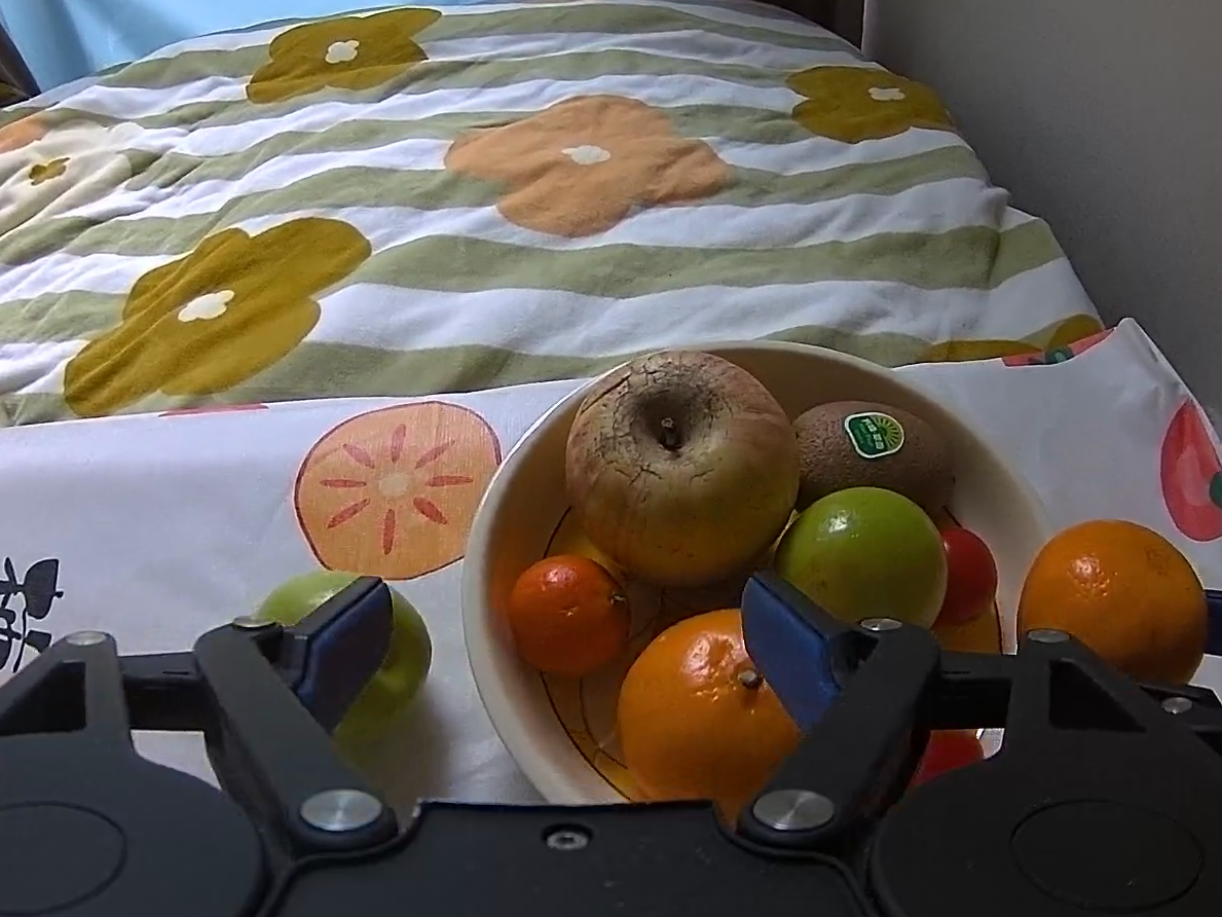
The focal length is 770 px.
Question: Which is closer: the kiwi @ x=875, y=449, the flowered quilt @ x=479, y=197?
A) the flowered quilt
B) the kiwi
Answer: B

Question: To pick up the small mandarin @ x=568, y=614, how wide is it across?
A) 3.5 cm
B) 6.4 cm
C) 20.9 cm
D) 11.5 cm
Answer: A

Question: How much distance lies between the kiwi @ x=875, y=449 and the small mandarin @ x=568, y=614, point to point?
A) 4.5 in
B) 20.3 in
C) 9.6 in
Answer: A

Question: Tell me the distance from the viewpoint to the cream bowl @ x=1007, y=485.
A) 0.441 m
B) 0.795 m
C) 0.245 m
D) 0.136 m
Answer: C

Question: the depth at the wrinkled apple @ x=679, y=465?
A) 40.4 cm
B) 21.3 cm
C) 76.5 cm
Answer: B

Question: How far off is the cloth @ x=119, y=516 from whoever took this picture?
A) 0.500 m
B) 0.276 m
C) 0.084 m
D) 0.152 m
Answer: B

